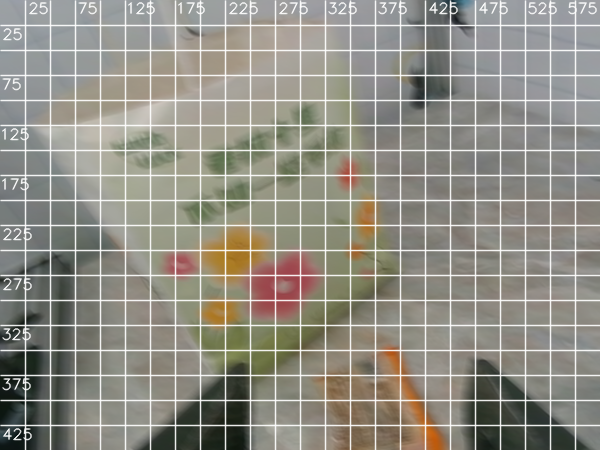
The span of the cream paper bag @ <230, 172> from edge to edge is 20.3 centimetres.
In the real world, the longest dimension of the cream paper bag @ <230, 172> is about 29.1 centimetres.
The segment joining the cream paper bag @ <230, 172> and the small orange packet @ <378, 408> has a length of 20.4 centimetres.
